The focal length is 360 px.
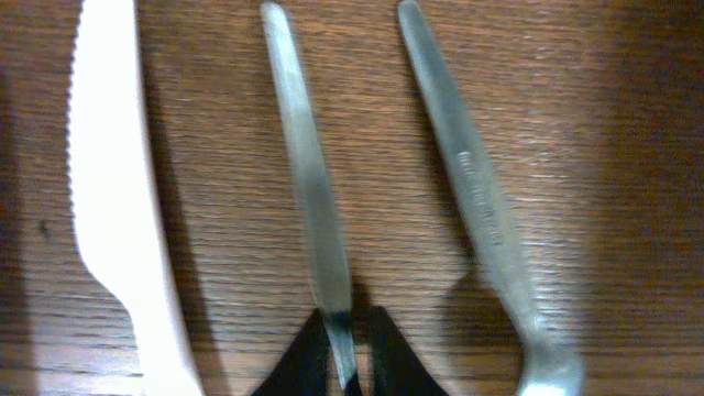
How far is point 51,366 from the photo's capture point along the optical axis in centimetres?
10.0

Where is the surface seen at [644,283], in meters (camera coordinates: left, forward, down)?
(-0.082, 0.100, 0.024)

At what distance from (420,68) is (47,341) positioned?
4.96 inches

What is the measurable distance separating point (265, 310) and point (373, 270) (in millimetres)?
32

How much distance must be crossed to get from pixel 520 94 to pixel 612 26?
0.029m

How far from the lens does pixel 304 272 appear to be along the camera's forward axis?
9.8 centimetres

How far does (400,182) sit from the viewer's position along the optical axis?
9.6 centimetres

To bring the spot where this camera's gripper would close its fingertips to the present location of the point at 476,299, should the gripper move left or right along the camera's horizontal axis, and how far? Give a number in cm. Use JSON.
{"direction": "right", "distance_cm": 3.6}

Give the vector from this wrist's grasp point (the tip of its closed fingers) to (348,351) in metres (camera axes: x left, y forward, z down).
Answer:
(0.000, 0.000, 0.007)

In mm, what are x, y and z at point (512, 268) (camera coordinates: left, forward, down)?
(-43, 96, 19)

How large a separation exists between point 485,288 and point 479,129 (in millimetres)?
44

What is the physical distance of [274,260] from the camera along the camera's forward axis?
0.320 feet

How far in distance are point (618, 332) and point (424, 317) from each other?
2.24 inches

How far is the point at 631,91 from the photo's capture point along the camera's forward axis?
0.310ft

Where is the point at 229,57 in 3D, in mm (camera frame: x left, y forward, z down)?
(32, 92, -37)

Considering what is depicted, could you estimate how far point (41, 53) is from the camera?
9.1 cm

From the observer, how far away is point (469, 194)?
0.309 ft

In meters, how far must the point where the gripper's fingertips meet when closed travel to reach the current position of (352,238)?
0.023

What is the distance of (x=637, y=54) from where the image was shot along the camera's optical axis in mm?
93

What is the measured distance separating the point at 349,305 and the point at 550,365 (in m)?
0.060

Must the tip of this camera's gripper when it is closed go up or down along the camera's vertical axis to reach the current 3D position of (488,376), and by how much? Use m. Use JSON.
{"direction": "down", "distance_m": 0.017}

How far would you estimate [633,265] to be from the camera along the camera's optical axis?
10.0cm
